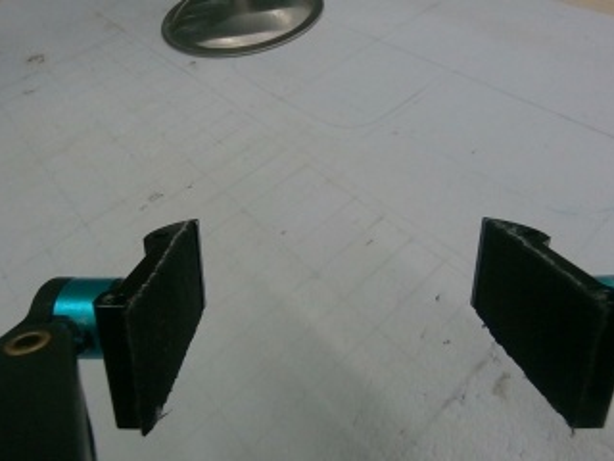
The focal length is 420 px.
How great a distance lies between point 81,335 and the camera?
0.07m

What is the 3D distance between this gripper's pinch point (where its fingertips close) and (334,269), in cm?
9.0

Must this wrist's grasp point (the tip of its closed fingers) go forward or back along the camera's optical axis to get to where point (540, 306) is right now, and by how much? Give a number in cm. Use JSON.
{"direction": "back", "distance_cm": 3.1}

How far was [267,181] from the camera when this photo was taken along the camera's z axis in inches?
9.58

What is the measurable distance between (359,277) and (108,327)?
0.14 meters

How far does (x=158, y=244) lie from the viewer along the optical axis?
0.290 ft

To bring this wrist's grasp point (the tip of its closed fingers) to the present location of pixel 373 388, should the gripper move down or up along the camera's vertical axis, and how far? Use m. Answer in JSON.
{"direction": "down", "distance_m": 0.056}

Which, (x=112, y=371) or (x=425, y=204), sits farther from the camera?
(x=425, y=204)

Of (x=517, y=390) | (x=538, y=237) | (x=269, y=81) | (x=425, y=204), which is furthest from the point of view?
(x=269, y=81)

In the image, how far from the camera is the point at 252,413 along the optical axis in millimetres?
164

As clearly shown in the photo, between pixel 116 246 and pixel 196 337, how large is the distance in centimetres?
7.6

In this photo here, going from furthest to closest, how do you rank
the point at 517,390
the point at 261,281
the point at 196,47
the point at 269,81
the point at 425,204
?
1. the point at 196,47
2. the point at 269,81
3. the point at 425,204
4. the point at 261,281
5. the point at 517,390

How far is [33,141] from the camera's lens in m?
0.29

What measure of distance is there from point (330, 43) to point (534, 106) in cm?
15.9

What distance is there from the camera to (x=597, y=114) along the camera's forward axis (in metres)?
0.25

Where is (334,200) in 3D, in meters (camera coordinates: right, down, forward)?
(0.015, -0.016, 0.229)

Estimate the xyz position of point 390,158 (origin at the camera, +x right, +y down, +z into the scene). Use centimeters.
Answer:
(4.8, -4.2, 24.5)

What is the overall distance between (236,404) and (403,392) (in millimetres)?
66

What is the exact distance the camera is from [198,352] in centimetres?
18.2

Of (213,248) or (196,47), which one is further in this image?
(196,47)

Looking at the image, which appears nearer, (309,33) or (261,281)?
(261,281)

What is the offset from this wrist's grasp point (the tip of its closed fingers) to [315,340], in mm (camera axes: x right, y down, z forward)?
(-2, 41, 68)

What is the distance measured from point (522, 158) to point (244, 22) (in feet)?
0.83

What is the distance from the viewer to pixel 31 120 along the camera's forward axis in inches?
12.12

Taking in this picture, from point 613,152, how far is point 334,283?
0.563ft

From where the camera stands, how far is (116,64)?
13.63 inches

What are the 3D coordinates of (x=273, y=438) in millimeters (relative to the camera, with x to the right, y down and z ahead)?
(-13, 79, 158)
